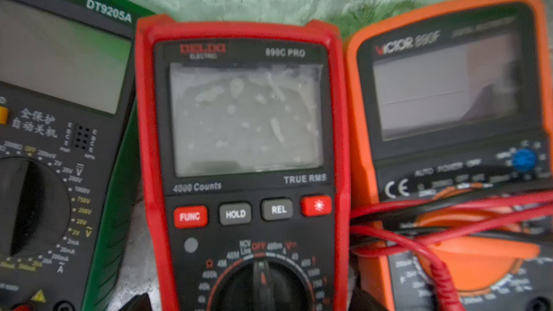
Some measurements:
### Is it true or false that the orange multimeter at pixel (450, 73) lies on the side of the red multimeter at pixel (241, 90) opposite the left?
true

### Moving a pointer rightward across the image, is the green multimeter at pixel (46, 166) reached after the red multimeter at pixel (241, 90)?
no

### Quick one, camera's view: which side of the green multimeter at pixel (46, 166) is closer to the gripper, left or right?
right

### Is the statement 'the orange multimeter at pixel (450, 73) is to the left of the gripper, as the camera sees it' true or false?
false

